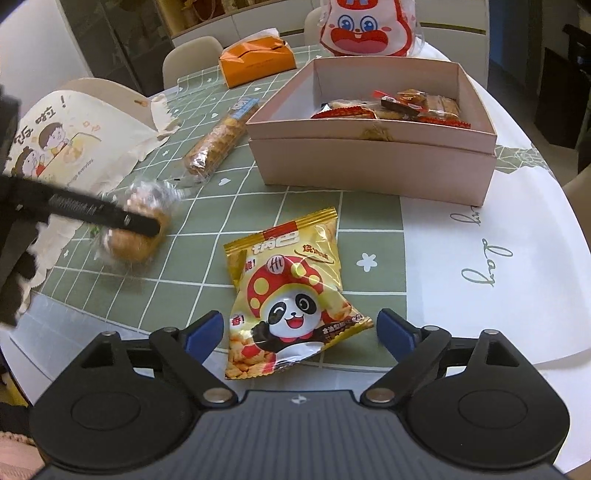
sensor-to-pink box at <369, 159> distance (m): 0.20
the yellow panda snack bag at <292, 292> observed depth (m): 0.14
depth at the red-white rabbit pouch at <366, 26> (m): 0.39
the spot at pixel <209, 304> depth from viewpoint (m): 0.19
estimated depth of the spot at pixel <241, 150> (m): 0.32
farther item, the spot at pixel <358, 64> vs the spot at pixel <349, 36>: spot at pixel <349, 36>
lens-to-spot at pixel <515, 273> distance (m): 0.15
